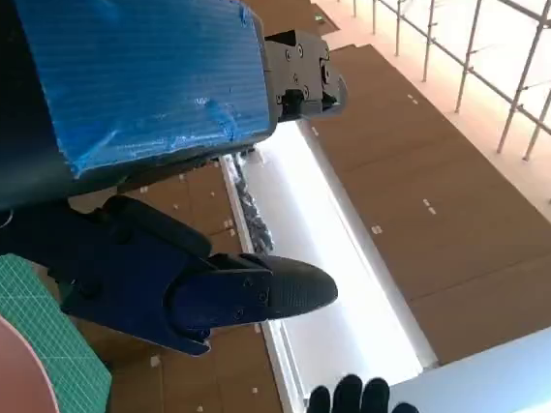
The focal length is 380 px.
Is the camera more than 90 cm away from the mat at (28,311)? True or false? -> False.
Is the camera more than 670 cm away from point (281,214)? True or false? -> False.
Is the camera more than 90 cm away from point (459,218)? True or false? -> True.
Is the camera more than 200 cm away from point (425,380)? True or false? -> False.
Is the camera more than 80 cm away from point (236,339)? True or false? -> True.
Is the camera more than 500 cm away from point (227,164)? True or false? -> False.
